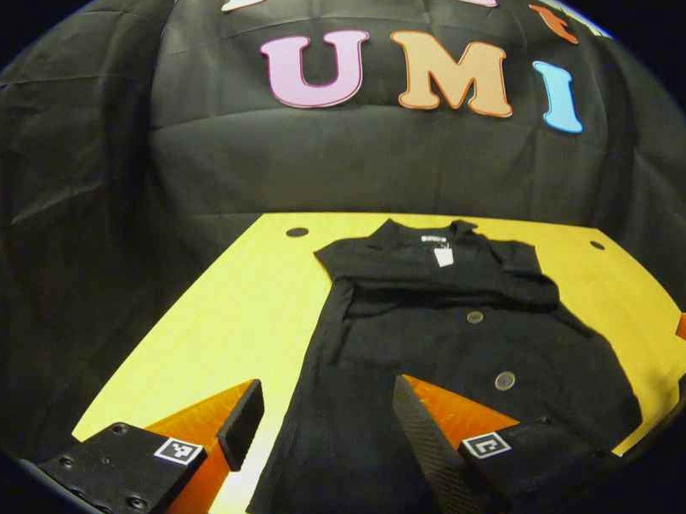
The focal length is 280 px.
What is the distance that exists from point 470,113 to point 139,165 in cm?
97.9

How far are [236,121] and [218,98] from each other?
0.395 ft

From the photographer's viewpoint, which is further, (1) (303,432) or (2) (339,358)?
(2) (339,358)

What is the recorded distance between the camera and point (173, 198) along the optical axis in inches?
30.24

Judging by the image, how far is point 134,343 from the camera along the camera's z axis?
1.798 feet

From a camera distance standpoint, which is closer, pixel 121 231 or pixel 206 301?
pixel 206 301

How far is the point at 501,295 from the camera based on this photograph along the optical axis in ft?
0.984

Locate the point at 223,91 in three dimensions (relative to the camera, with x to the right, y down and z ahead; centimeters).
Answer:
(-34.6, -57.9, 61.2)

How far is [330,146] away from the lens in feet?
2.230

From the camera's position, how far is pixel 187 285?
34.37 inches

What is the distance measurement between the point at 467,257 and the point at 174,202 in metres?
0.886

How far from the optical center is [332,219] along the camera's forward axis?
0.684 metres

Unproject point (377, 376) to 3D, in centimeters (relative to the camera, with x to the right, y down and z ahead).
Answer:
(3.5, 13.3, 23.9)

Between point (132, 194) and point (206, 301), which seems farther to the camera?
point (132, 194)

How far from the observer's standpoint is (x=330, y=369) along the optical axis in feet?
0.819

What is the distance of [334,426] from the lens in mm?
189

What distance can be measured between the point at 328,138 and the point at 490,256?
53.0cm
